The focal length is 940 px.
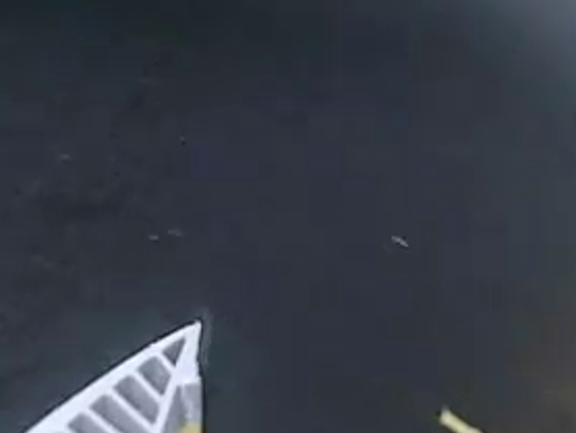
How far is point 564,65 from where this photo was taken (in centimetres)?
37.5

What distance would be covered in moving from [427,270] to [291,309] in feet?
0.162

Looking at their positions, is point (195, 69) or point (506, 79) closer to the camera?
point (195, 69)

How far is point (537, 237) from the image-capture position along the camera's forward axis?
0.981 feet

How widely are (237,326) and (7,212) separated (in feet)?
0.205

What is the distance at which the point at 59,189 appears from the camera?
0.241 metres

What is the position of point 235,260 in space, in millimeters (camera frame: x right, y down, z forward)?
(-14, 11, 247)

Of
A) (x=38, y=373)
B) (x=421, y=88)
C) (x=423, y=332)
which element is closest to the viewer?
(x=38, y=373)

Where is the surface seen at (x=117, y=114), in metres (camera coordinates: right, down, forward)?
(-0.048, -0.029, 0.266)

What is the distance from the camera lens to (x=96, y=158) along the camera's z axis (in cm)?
25.3

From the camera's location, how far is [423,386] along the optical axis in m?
0.244

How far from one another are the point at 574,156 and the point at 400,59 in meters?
0.072

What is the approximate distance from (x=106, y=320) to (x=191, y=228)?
3.8 cm

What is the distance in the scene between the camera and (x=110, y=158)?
25.4 centimetres

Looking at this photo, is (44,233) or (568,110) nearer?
(44,233)

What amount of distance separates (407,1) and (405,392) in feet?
0.585

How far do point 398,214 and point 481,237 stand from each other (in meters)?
0.028

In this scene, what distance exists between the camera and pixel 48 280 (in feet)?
0.730

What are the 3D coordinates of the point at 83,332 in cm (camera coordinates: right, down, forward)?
(-4.7, 2.7, 21.7)

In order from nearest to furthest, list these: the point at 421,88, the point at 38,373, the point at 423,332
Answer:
the point at 38,373 < the point at 423,332 < the point at 421,88

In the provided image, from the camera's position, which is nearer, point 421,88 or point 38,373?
point 38,373

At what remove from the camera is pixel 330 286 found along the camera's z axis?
0.832ft

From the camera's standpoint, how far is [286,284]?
0.815 ft
